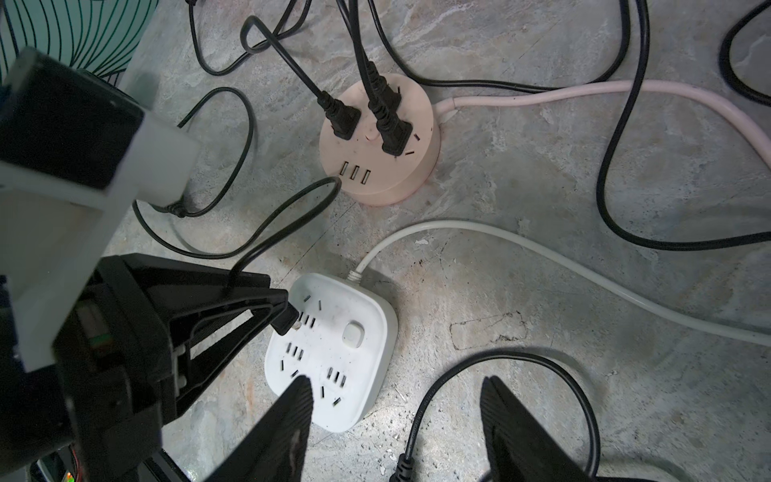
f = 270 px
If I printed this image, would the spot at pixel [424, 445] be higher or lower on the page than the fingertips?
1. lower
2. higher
1
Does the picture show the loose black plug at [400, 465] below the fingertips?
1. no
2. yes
2
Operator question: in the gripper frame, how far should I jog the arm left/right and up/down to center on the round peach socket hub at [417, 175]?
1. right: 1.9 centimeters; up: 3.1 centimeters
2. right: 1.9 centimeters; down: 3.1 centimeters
1
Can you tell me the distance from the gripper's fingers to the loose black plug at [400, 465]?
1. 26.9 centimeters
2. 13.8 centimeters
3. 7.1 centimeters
2
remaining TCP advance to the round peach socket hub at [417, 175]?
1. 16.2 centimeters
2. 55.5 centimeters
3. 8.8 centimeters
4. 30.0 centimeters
1
